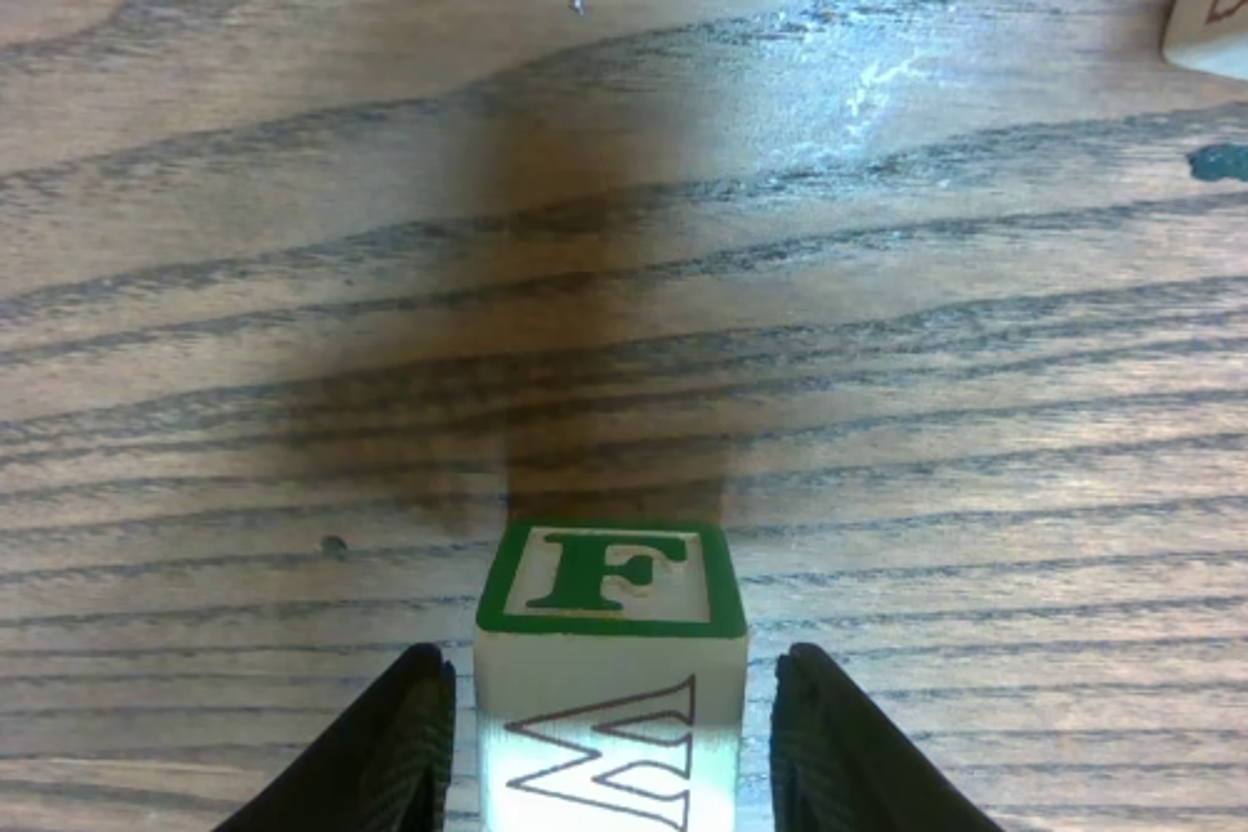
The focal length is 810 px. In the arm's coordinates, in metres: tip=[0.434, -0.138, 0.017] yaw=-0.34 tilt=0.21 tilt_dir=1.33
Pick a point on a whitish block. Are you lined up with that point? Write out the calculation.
Whitish block: at (611, 624)
Where the gripper would land: (593, 689)
Gap right in the picture ≈ 0.002 m
Gap up in the picture ≈ 0.015 m
Picture right, in the arm's axes = (cos(yaw), sin(yaw)) = (cos(-0.34), sin(-0.34)) = (0.943, -0.333)
Picture up, in the arm's axes = (-sin(yaw), cos(yaw)) = (0.333, 0.943)
Move = gap right × picture right + gap up × picture up = 0.002 × (0.943, -0.333) + 0.015 × (0.333, 0.943) = (0.007, 0.013) m
Goal = tip + move = (0.434, -0.138) + (0.007, 0.013) = (0.441, -0.125) m
Length of the move = √(0.007² + 0.013²) = 0.015 m
Lined up (within 0.02 m)? 0.015 < 0.02, so yes
